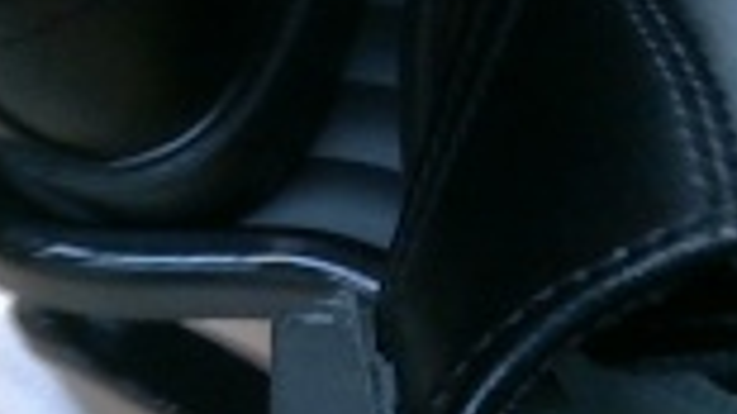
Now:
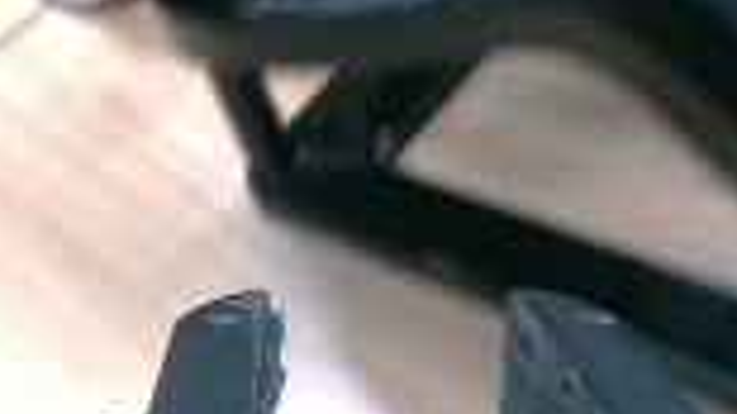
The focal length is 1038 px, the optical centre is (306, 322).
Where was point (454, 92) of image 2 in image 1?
hidden
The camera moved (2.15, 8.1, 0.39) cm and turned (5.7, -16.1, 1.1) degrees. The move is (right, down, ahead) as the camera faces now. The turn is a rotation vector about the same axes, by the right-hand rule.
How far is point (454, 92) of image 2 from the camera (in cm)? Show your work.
In image 1: hidden, so can't triangulate
Depth ≈ 35.9 cm
